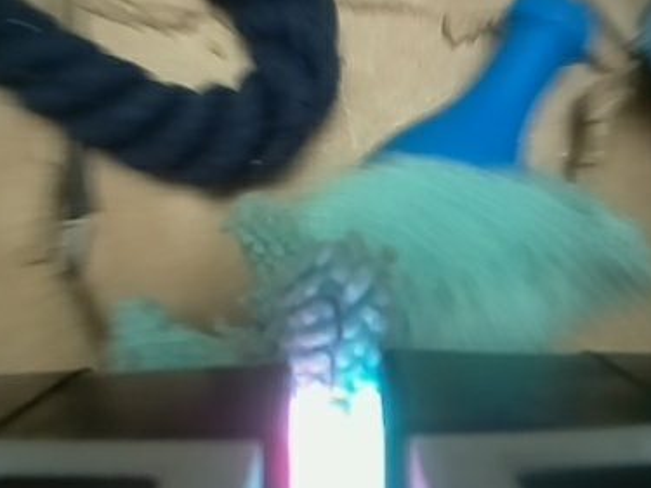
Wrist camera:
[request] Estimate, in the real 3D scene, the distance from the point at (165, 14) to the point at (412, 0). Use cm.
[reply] 6.0 cm.
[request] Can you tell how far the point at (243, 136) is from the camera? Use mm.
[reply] 129 mm.
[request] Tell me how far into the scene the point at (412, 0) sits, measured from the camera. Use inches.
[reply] 5.3 in.
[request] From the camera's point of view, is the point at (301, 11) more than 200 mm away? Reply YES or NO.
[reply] NO.
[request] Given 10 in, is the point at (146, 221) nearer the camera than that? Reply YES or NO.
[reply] YES.
